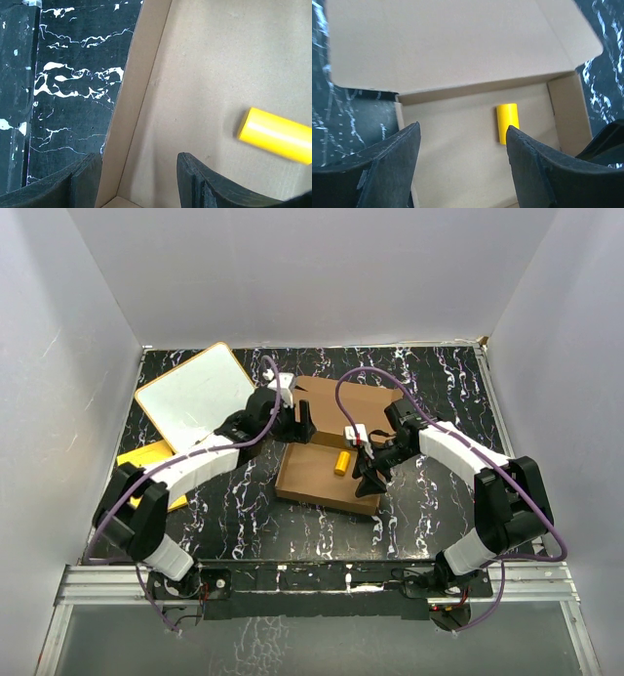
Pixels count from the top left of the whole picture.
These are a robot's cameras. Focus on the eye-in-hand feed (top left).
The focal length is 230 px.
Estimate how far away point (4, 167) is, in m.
0.273
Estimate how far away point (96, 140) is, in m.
0.245
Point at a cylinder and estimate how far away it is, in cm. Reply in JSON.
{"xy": [280, 135], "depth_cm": 18.3}
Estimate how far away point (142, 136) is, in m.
0.231
